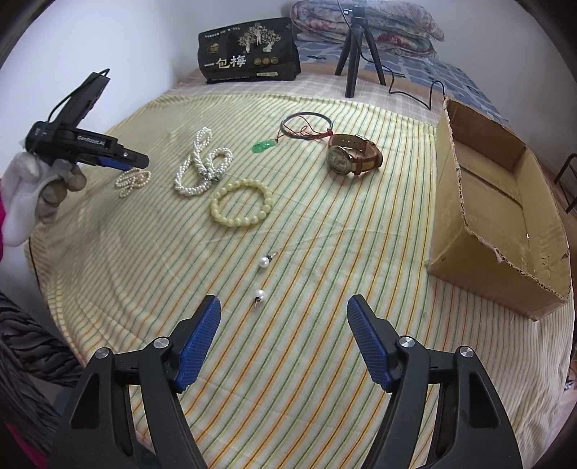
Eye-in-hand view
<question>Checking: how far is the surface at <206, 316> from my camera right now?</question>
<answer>The camera is 9.3 cm from the surface at <206, 316>.</answer>
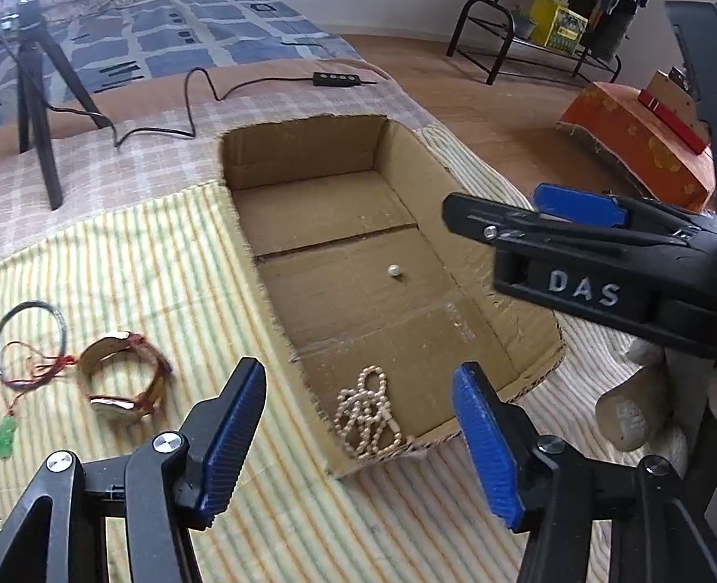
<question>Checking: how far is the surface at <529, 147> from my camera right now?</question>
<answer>The camera is 124.6 cm from the surface at <529, 147>.</answer>
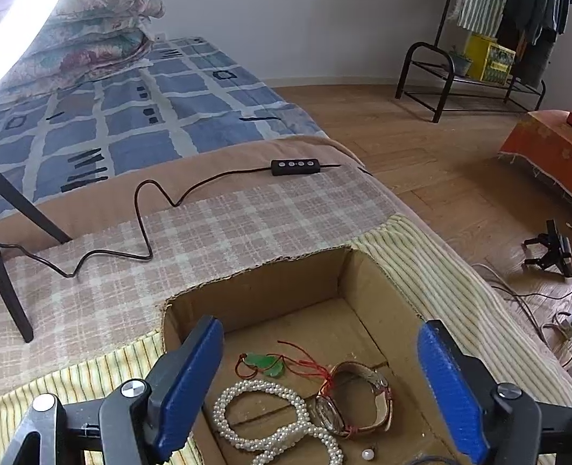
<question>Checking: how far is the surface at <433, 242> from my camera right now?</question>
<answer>The camera is 36.5 cm from the surface at <433, 242>.</answer>
